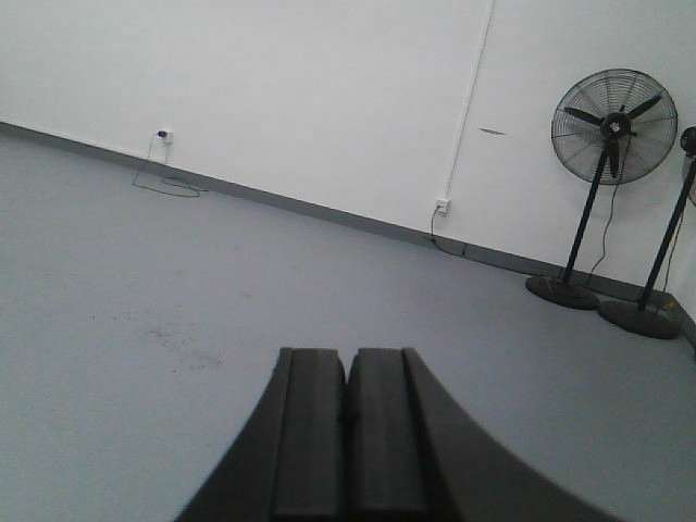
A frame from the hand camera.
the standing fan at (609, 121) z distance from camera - 294.0 cm
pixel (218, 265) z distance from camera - 265.8 cm
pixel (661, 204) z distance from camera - 311.2 cm
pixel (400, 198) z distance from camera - 355.2 cm
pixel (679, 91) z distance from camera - 297.7 cm
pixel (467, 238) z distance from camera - 351.1 cm
